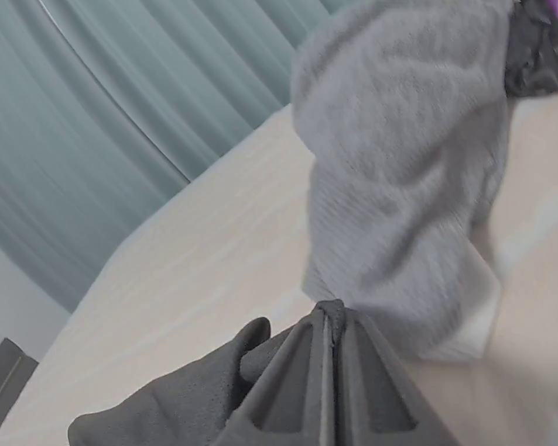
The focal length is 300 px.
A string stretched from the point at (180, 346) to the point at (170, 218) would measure 62.1 cm.
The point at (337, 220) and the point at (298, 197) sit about 20.6 cm from each other.
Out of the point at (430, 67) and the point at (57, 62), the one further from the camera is the point at (57, 62).
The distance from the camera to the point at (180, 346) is 28.4 cm.
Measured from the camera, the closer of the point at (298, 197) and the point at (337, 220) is the point at (337, 220).
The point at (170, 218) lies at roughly 85.4 cm from the camera.
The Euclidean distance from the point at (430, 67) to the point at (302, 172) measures 25.1 cm.
